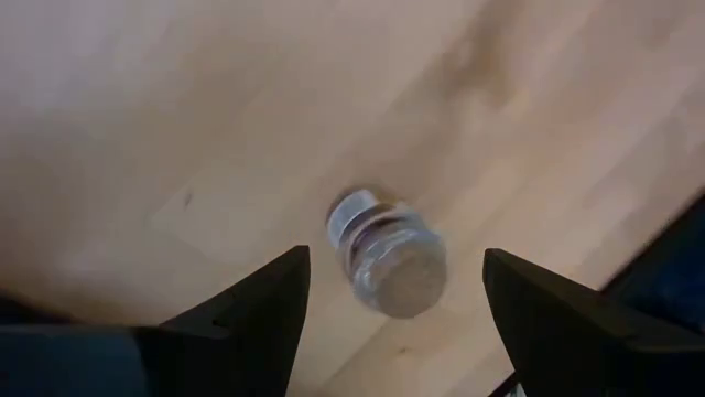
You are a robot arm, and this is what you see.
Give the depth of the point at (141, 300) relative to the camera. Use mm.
174 mm from the camera.

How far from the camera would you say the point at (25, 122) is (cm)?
About 13.2 cm.

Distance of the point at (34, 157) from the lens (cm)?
The depth is 13.7 cm.

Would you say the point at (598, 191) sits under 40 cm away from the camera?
Yes

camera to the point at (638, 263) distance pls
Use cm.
I'd estimate 28.8 cm.

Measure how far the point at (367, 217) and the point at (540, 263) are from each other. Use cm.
Close to 16.5 cm.

